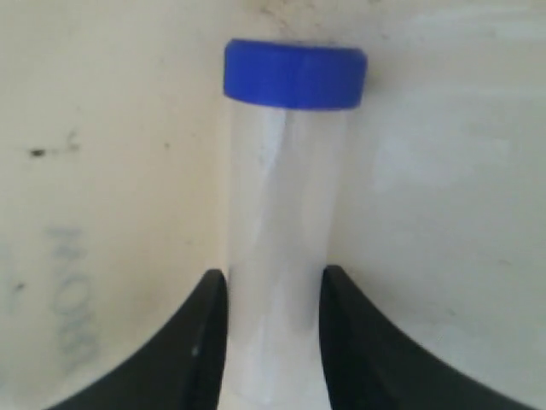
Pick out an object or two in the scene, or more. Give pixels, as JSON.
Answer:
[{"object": "dark blue cap", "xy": [296, 74]}, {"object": "clear capped tube", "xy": [286, 196]}]

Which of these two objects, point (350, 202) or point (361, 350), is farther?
point (350, 202)

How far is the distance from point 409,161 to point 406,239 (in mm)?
21

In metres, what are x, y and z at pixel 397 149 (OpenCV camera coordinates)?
(0.031, -0.009, 0.105)

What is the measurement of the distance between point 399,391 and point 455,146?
0.06 metres

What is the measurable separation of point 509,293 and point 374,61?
2.53 inches

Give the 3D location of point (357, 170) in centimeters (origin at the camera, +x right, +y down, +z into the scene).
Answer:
(2.2, -0.4, 11.0)

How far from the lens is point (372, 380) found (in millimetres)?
67

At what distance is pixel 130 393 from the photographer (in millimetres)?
62

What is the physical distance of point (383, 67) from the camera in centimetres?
10.2

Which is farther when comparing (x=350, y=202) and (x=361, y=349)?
(x=350, y=202)

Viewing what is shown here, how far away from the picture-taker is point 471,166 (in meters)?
0.10

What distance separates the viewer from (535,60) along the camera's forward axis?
89mm

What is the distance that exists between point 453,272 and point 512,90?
0.04 m

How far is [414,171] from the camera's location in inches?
4.11

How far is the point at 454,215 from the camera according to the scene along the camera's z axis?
0.10m

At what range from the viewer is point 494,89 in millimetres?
93
